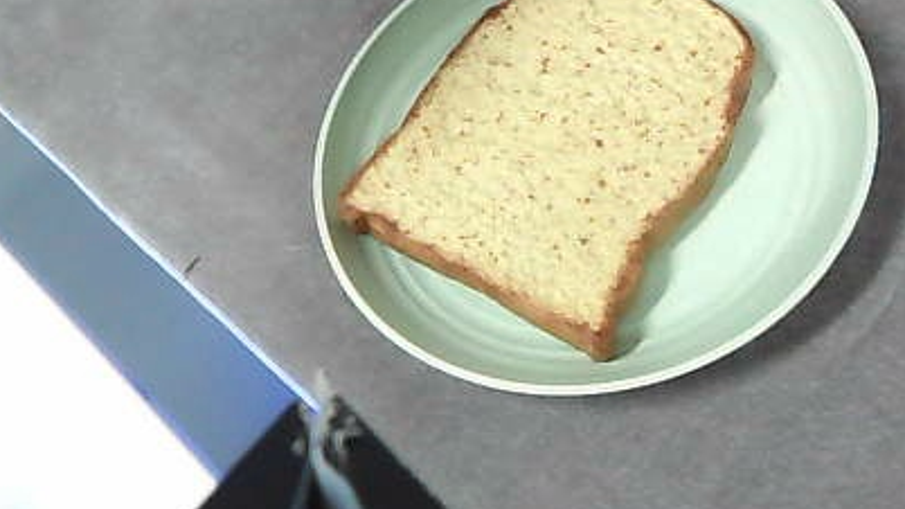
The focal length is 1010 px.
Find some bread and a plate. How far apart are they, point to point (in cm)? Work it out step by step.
Bread: at (575, 122), depth ≈ 37.3 cm
Plate: at (744, 257), depth ≈ 34.7 cm
Difference in the image plane ≈ 7.0 cm
Depth difference = 37.3 - 34.7 = 2.6 cm
Total distance = √(difference in the image plane² + depth difference²) = √(7.0² + 2.6²) = 7.5 cm
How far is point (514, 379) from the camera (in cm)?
34.0
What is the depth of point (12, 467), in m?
0.427
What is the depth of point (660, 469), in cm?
33.0
